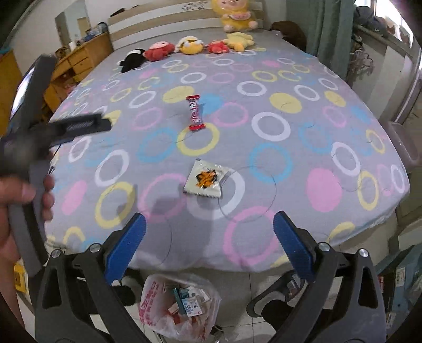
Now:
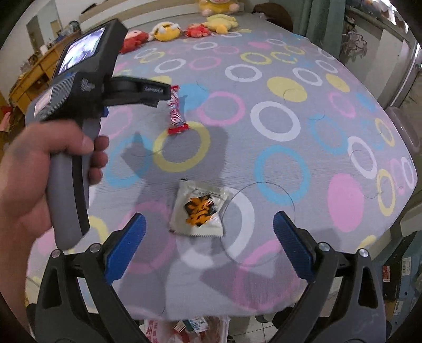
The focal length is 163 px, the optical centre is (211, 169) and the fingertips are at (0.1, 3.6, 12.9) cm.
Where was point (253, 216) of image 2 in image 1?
[243, 187]
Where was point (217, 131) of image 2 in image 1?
[225, 130]
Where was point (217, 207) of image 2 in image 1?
[219, 178]
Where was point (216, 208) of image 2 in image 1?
[217, 178]
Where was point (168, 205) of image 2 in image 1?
[185, 176]
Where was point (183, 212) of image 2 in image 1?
[194, 179]
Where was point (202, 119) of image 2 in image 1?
[215, 121]
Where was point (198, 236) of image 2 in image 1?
[203, 195]
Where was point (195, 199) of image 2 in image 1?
[204, 172]
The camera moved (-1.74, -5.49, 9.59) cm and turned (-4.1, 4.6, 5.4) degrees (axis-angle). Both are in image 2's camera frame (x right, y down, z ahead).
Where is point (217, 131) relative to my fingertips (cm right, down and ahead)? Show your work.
Match in image 1: (225, 130)
Lens distortion: small
Without the rotation = (225, 130) rotated by (4.1, -4.6, -5.4) degrees = (208, 117)
Shift in y = 117 - 131 = -14 px
Pixels from centre = 117 - 169 = -52 px
Depth = (focal length · move down - pixels from centre · move ahead) / shift = (163 · (-5.49) - (-52) · 9.59) / (-14) = (-894.87 - (-498.68)) / (-14) = -396.19 / (-14) = 28.3 cm
Right of the camera ≈ 1.1 cm
Down from the camera ≈ -6.8 cm
Offset = (right, down, depth) - fingertips = (1.1, -6.8, 28.3) - (0.1, 3.6, 12.9) = (1.0, -10.4, 15.4) cm
If I closed now, would that point be between the fingertips? no
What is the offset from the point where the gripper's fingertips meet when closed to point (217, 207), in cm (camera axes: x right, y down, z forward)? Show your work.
Match in image 1: (219, 178)
Lens distortion: small
Without the rotation = (219, 178) rotated by (4.1, -4.6, -5.4) degrees = (206, 166)
Shift in y = 166 - 207 = -41 px
Pixels from centre = 166 - 169 = -3 px
Depth = (focal length · move down - pixels from centre · move ahead) / shift = (163 · (-5.49) - (-3) · 9.59) / (-41) = (-894.87 - (-28.77)) / (-41) = -866.1 / (-41) = 21.1 cm
Right of the camera = (x - centre x) · depth / focal length = (217 - 211) · 21.1 / 163 = 0.8 cm
Down from the camera = (y - centre y) · depth / focal length = (207 - 169) · 21.1 / 163 = 4.9 cm
Offset = (right, down, depth) - fingertips = (0.8, 4.9, 21.1) - (0.1, 3.6, 12.9) = (0.7, 1.3, 8.2) cm
If I closed now, would that point be between the fingertips? no
